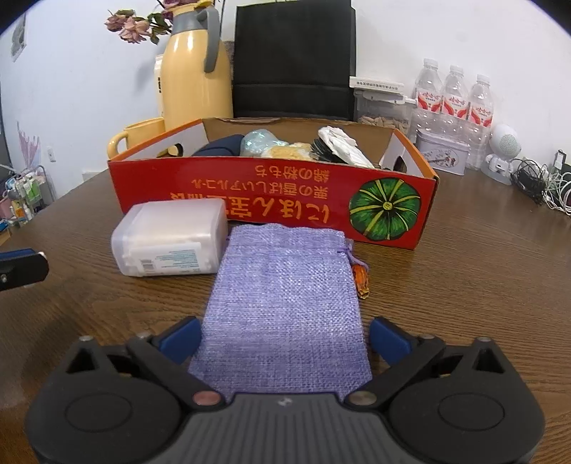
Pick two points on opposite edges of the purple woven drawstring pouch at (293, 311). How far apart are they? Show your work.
True size ≈ 9.6 cm
Opposite edges: (206, 311), (359, 311)
Size in the image = 359 - 206 = 153 px
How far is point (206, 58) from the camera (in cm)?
33.3
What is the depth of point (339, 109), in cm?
44.8
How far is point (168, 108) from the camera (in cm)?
40.4
